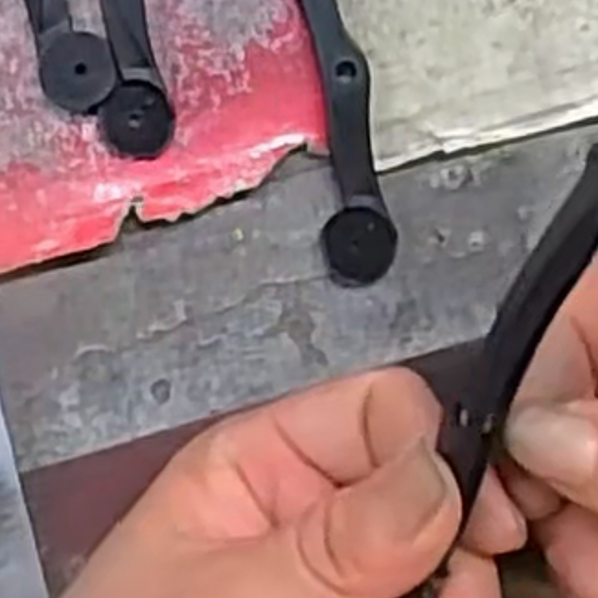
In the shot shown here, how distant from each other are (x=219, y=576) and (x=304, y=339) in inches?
3.31

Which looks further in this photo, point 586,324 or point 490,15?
point 490,15

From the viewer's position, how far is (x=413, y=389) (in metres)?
0.26

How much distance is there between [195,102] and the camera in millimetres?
300

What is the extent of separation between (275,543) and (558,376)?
0.06m

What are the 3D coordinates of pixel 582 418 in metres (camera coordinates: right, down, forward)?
(0.052, 0.022, 0.233)

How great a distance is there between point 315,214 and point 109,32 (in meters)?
0.07

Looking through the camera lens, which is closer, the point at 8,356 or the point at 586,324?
the point at 586,324

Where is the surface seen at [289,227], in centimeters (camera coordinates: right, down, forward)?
(-0.2, -1.8, 31.0)

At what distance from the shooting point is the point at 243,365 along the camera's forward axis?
0.31 metres

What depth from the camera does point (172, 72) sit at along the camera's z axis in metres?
0.30

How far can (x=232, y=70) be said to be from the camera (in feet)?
0.99

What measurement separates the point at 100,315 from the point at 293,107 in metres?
0.07

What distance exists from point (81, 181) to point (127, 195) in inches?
0.46

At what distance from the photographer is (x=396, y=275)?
0.31 metres

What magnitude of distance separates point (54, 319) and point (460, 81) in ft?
0.38

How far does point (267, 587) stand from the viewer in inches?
9.46

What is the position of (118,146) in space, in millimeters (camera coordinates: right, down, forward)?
(-44, -37, 298)

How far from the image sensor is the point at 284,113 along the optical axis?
0.30 m

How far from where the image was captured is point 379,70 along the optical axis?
30.4 cm
